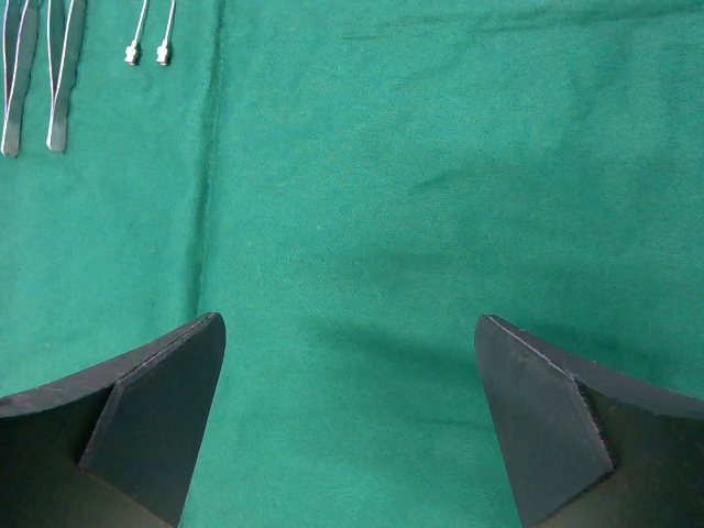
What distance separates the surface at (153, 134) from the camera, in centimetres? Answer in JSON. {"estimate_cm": 24.8}
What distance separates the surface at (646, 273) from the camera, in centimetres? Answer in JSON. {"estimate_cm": 17.8}
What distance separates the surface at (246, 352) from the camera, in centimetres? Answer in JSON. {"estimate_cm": 23.5}
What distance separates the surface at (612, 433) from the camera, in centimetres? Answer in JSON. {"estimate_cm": 6.9}
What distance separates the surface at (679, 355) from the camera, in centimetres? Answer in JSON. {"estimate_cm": 17.5}
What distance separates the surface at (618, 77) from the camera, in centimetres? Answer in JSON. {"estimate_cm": 17.9}
